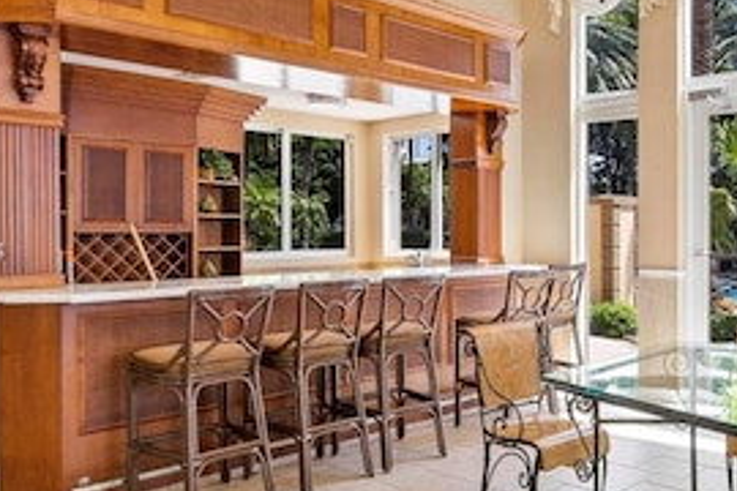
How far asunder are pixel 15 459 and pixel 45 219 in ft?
3.48

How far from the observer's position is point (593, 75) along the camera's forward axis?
19.9ft

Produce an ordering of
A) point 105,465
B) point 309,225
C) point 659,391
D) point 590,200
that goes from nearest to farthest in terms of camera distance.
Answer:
point 659,391 < point 105,465 < point 590,200 < point 309,225

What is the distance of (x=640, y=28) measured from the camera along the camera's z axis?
553 centimetres

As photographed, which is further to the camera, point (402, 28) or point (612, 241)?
point (612, 241)

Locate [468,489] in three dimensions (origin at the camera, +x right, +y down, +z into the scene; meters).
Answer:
(0.50, 1.18, 3.81)

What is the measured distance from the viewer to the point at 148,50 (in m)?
4.38

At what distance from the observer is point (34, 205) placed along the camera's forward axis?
3983 millimetres

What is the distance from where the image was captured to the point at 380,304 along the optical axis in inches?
183

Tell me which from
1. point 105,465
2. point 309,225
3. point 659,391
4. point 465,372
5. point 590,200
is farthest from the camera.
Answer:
point 309,225

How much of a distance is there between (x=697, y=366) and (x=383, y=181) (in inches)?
261

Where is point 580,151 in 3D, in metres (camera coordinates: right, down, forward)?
(1.67, -0.74, 6.07)

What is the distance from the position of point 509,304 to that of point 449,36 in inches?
73.8

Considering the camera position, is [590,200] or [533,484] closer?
[533,484]

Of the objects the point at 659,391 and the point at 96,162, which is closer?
the point at 659,391

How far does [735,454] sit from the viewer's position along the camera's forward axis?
2993 millimetres

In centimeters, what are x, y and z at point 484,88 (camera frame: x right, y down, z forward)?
(84, -110, 557)

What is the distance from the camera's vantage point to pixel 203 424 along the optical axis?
4.22 meters

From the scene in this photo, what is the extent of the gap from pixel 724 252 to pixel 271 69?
3150mm

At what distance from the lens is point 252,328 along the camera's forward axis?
424 centimetres

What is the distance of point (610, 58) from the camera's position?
5929mm

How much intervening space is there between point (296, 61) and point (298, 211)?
4.52m

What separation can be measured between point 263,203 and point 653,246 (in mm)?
4674
